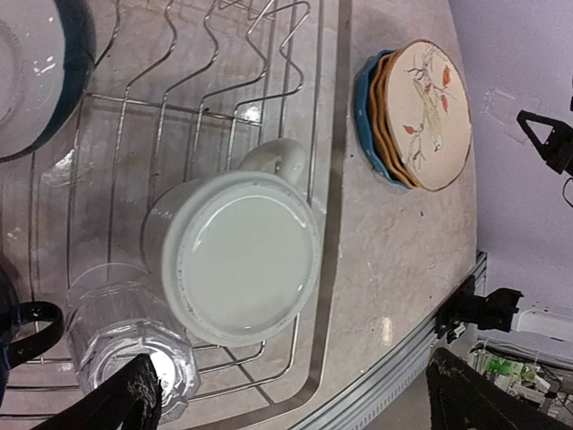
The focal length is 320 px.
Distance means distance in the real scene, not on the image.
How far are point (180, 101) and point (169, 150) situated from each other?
4.2cm

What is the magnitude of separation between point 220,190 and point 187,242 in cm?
3.0

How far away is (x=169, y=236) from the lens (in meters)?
0.14

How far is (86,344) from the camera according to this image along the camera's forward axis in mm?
122

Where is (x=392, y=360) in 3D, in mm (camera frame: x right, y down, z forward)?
(181, 249, 486)

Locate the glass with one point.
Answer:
(126, 344)

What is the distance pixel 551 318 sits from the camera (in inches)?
16.84

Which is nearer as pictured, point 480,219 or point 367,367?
point 367,367

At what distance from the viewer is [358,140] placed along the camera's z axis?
37.7 cm

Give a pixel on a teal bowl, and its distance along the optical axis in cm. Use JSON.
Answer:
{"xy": [40, 73], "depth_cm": 9.8}

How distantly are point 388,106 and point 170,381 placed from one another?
325 millimetres

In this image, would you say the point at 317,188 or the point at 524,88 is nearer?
the point at 317,188

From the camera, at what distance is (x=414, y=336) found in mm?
523

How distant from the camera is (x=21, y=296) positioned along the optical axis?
17.4 cm

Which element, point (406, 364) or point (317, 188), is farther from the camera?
point (406, 364)

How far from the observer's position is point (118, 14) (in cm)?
19.8

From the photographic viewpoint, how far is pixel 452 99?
40.1 centimetres

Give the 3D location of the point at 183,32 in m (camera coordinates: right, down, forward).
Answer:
(-0.090, -0.159, 0.235)

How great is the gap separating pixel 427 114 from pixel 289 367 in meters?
0.36

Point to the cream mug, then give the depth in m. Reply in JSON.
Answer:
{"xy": [243, 270], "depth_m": 0.165}
